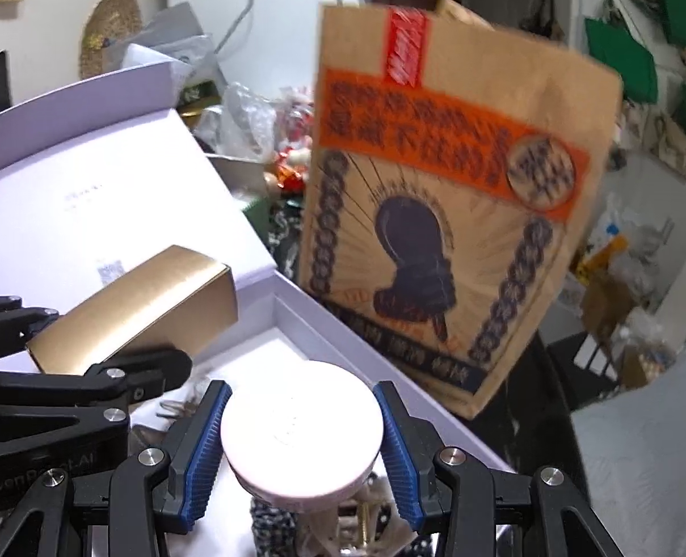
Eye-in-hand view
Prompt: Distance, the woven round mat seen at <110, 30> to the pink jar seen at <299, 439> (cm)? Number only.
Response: 69.0

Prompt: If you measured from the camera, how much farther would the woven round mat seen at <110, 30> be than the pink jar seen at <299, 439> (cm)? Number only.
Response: 30.4

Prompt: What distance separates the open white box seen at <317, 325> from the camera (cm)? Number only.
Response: 23.1

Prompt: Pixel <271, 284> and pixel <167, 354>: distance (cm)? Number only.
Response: 12.5

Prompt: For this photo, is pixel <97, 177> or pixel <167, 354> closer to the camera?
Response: pixel <167, 354>

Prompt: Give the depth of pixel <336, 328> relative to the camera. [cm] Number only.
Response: 21.6

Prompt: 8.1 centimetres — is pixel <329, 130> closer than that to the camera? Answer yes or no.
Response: no

